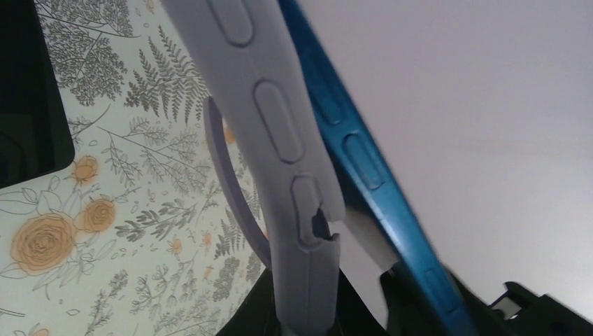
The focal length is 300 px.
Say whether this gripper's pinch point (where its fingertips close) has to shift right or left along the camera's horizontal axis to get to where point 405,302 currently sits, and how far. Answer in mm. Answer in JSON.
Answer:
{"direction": "right", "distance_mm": 30}

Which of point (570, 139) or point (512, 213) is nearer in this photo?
point (570, 139)

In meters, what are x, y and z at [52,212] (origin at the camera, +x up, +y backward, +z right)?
(-0.032, -0.208, -0.171)

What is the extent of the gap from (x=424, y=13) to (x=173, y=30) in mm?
502

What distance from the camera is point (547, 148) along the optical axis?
57.6 cm

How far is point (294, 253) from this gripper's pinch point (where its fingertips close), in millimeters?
48

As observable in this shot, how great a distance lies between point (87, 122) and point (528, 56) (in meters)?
0.697

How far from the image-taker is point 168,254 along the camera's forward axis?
321mm

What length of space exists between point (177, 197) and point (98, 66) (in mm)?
150

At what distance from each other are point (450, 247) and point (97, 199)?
26.66 inches

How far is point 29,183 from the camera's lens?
0.195 metres

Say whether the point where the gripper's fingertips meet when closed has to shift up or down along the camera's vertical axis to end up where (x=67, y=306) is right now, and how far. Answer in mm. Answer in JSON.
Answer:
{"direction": "down", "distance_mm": 68}

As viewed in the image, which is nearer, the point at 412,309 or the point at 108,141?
the point at 412,309

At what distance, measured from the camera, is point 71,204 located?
22.0cm

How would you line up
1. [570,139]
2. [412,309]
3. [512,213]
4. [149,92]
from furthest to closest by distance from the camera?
[512,213] → [570,139] → [149,92] → [412,309]

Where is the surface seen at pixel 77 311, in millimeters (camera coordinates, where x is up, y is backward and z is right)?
(-111, -229, -168)

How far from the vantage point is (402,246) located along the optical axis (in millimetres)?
63

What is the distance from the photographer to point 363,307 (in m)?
0.063

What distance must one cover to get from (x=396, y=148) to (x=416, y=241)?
632 millimetres

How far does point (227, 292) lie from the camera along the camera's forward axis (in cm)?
44.1

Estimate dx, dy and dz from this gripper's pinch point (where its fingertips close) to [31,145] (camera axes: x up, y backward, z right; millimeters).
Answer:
(48, -93, -170)

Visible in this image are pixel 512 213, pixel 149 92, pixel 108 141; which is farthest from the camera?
pixel 512 213

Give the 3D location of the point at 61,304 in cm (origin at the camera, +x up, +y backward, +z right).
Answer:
(-10.0, -21.8, -17.2)

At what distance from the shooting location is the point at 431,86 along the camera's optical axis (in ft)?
2.026

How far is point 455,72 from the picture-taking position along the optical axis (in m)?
0.599

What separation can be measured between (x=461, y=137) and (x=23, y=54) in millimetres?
667

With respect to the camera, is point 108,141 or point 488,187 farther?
point 488,187
